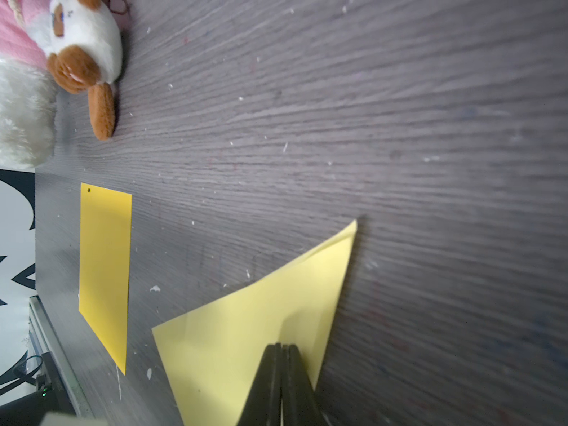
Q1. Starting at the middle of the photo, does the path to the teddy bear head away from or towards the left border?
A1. Towards.

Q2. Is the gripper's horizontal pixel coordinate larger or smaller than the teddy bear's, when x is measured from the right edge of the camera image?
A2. Smaller.

